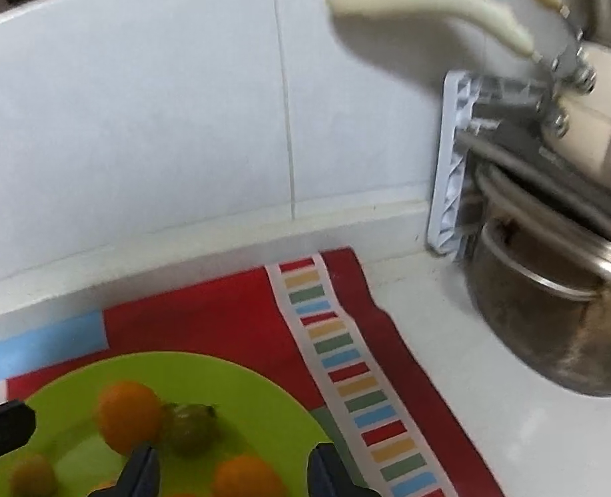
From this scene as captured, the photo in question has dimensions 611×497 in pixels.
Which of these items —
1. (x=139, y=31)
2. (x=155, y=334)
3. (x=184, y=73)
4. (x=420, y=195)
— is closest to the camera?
(x=139, y=31)

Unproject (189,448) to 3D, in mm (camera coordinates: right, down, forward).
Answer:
(-59, 103, 188)

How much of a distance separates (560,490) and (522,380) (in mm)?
84

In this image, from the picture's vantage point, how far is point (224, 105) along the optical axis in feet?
0.86

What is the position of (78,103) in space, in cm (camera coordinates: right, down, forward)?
(-13.5, -10.0, 22.1)

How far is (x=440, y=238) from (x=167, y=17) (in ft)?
0.89

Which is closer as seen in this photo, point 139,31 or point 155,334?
point 139,31

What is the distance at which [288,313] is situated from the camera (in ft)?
0.95

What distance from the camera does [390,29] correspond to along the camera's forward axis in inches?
10.82

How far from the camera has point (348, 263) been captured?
31.9 cm

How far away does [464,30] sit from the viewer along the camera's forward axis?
294 mm

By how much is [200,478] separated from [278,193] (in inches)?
8.21

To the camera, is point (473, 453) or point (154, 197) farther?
point (154, 197)

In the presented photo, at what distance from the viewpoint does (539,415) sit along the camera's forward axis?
22.3cm

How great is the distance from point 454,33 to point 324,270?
229mm

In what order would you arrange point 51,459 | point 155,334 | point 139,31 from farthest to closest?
point 155,334
point 139,31
point 51,459

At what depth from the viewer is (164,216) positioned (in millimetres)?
284

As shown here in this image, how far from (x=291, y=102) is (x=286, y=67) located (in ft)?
0.09

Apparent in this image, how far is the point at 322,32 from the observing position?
260 millimetres

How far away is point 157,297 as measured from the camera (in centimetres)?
28.7

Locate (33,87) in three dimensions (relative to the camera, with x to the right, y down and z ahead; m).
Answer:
(-0.158, -0.112, 0.202)

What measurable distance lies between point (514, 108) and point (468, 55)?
58mm
